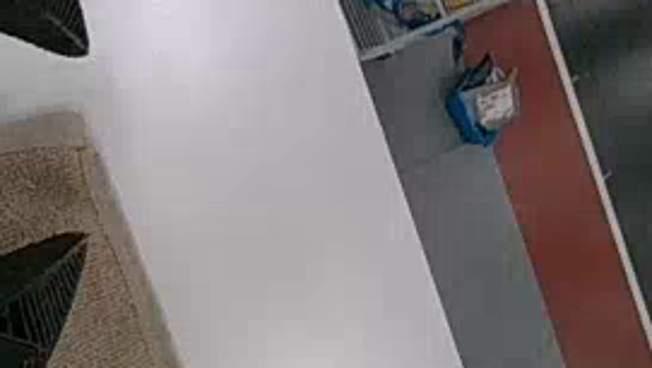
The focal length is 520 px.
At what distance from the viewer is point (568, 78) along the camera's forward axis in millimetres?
2660

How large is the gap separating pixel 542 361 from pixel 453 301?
1.856ft

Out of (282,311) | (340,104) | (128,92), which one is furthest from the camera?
(340,104)

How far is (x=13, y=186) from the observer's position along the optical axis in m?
0.178

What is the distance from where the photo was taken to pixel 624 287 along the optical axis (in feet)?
8.752

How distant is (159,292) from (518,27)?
2.479m

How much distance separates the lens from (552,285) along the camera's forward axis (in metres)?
2.190

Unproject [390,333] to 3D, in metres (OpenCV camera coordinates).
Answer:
(0.036, 0.085, 0.312)

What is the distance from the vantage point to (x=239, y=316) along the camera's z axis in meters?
0.244

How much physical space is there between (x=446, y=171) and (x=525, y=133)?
0.649 meters

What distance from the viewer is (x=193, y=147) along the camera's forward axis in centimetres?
23.9

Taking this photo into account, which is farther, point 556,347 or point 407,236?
point 556,347

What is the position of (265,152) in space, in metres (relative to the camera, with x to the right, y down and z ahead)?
(-0.032, -0.016, 0.268)

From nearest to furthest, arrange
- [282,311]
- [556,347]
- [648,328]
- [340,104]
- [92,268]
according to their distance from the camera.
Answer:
[92,268] → [282,311] → [340,104] → [556,347] → [648,328]

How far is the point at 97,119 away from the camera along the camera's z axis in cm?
21.0

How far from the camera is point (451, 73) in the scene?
1.926 meters

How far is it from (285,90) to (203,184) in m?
0.075

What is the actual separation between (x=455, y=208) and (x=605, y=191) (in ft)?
4.236

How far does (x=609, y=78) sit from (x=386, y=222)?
10.564ft

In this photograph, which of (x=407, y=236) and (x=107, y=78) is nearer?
(x=107, y=78)

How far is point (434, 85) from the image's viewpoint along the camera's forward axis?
6.021 ft

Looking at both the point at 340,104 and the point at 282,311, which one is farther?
the point at 340,104

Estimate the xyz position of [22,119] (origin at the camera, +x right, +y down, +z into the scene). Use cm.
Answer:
(-11.7, -2.5, 18.9)
